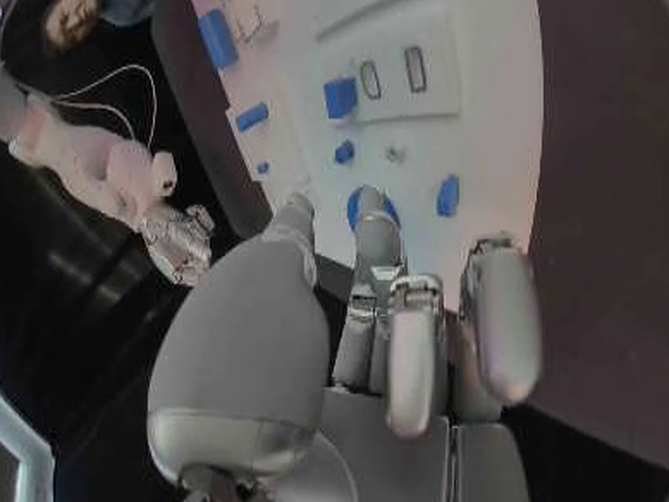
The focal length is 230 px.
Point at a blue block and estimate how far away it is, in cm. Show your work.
Position in the image: (339, 93)
Opposite edges: (341, 78), (341, 117)
Apparent size = 117 - 78 = 39 px
Actual size: about 2.5 cm
Depth = focal length * actual size / apparent size = 230 * 2.5 / 39 = 14.7 cm
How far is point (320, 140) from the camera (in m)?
0.23
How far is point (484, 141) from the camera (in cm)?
12.3
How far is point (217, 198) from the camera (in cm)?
69.0
